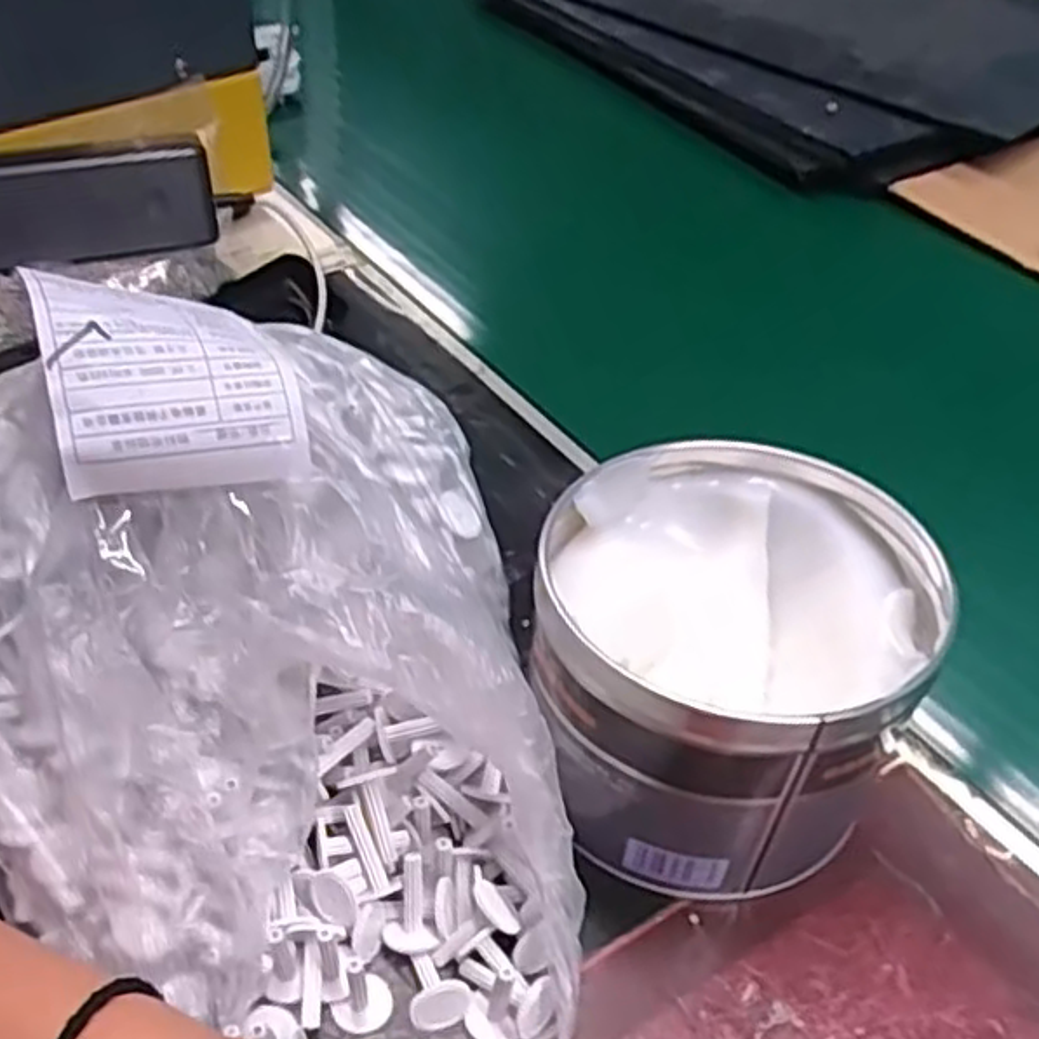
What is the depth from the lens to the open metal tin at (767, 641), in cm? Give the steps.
Opposite edges: (741, 440), (741, 899)
True span parallel to the image plane ≈ 16.3 cm
Apparent span = 899 - 440 = 459 px
Focal length ≈ 1030 px
Distance from the camera = focal length × true span / apparent span = 1030 × 16.3 / 459 = 36.6 cm
